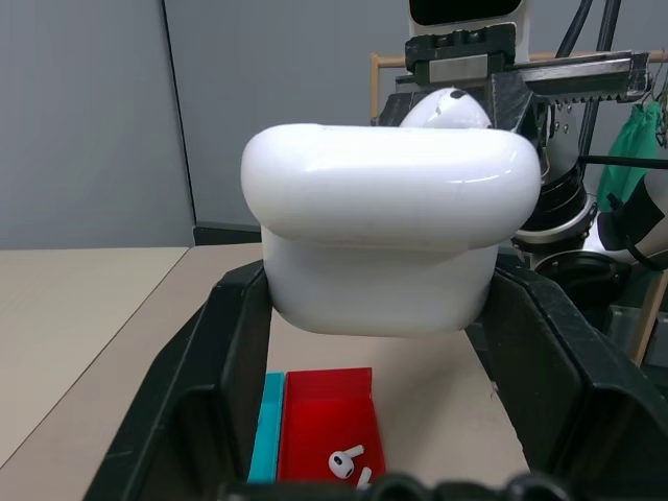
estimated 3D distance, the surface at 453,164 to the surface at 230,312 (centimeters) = 5
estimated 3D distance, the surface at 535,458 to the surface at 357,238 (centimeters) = 5
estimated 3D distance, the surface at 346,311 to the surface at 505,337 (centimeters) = 3
